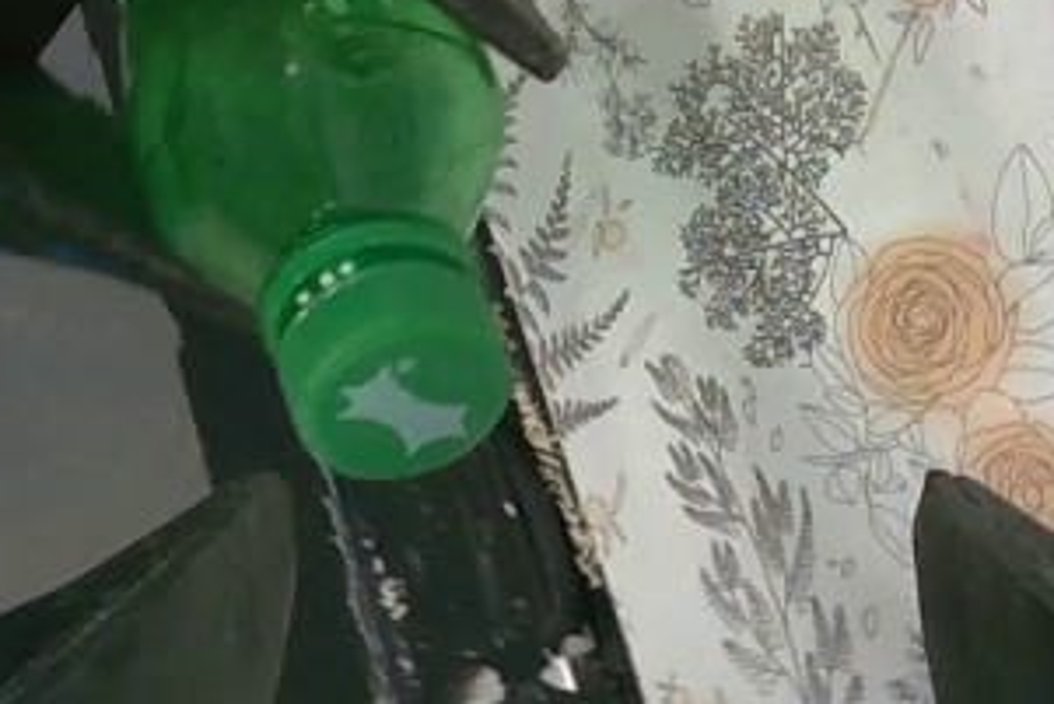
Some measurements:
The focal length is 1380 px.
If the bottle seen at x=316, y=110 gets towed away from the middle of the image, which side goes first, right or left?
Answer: Left.
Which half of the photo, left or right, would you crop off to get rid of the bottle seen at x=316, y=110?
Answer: Left.
